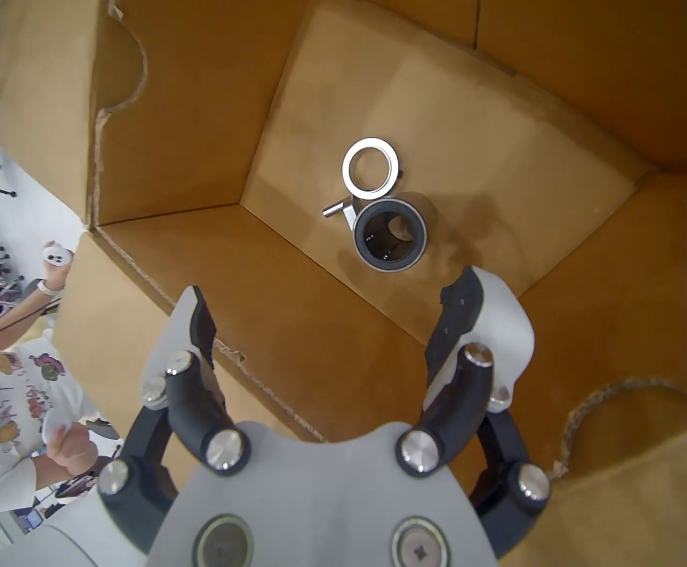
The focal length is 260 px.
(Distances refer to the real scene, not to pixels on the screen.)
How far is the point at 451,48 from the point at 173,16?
18.3cm

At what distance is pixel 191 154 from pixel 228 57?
8.0 centimetres

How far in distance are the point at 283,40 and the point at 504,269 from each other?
268 millimetres

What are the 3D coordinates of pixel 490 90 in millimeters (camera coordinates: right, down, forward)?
(111, -130, 171)

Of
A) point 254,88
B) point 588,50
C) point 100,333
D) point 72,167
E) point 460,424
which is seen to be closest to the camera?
point 460,424

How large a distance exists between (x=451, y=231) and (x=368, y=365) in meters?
0.132

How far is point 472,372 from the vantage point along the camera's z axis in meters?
0.069

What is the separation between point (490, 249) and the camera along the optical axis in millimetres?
208

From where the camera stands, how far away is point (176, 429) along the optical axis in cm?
6.5

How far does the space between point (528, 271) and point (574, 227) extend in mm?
45

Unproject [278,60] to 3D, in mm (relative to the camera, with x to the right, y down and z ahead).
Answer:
(-49, -186, 216)

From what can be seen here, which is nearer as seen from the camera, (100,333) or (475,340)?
(475,340)

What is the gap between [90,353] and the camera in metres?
0.190

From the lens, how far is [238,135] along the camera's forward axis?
23.7 cm

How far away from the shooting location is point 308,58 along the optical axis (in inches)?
8.43

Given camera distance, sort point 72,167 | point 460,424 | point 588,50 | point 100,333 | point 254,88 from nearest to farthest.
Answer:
point 460,424, point 588,50, point 72,167, point 100,333, point 254,88

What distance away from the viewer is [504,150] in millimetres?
181

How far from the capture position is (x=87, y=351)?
0.628ft

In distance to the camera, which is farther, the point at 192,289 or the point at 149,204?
the point at 149,204

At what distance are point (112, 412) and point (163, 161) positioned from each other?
203mm

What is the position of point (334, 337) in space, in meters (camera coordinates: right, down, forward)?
(-0.001, 0.053, 0.210)

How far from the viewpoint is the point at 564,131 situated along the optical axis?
0.161 meters
